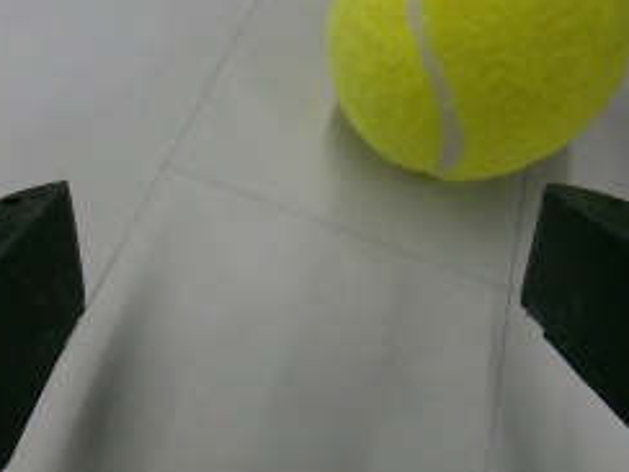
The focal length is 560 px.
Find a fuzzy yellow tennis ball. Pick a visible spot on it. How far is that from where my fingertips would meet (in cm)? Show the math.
Where the fingertips would meet: at (292, 239), depth ≈ 10.8 cm
Fuzzy yellow tennis ball: at (483, 39), depth ≈ 10.5 cm
Ahead = object depth − fingertip depth = 10.5 − 10.8 = -0.3 cm
Right of the fingertips ≈ 3.6 cm
Down from the fingertips ≈ -3.7 cm
Distance = √(ahead² + right² + down²) = √((-0.3)² + 3.6² + (-3.7)²) = 5.2 cm
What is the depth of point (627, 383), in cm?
7.9
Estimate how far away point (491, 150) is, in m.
0.120
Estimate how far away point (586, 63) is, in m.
0.108
